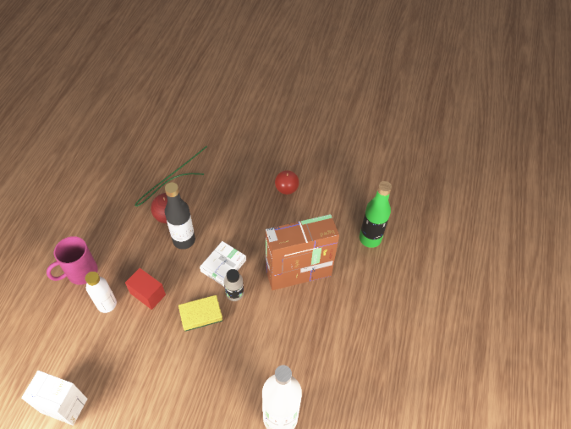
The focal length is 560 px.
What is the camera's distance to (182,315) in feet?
4.386

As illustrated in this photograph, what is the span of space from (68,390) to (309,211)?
29.19 inches

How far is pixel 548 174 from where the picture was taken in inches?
64.37

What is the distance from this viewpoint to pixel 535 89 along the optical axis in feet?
6.007

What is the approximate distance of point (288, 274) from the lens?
53.50 inches

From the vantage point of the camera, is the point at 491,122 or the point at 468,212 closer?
the point at 468,212

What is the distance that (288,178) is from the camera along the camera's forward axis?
1.529m

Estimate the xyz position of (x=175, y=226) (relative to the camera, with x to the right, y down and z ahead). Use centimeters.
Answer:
(-27.0, 2.9, 137.4)

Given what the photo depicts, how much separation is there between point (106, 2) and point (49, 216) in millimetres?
936

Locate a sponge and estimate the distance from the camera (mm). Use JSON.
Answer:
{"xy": [200, 313], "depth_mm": 1341}

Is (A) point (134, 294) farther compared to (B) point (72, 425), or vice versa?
(A) point (134, 294)

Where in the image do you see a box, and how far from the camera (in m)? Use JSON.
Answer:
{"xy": [300, 251], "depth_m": 1.282}

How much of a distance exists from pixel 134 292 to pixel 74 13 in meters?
1.176

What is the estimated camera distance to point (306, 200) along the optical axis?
156.3 centimetres

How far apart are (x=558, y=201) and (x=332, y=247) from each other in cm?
72.0

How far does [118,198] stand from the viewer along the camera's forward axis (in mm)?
1552

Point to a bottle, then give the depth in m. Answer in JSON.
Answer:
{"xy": [100, 292], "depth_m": 1.283}

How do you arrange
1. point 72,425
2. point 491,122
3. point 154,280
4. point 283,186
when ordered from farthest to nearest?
point 491,122
point 283,186
point 154,280
point 72,425

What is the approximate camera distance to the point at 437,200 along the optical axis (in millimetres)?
1573

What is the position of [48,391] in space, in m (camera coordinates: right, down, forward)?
(-0.483, 0.361, 1.143)
